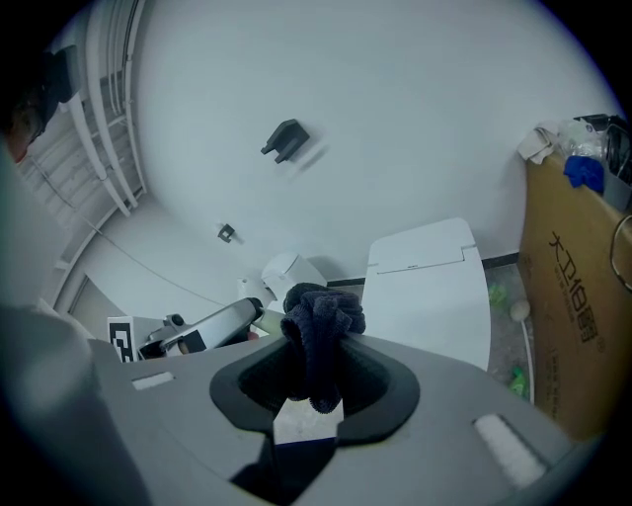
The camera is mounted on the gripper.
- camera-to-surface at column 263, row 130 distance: 54.1 cm
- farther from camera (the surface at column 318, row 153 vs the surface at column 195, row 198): the surface at column 195, row 198
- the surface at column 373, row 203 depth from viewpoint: 65.1 cm
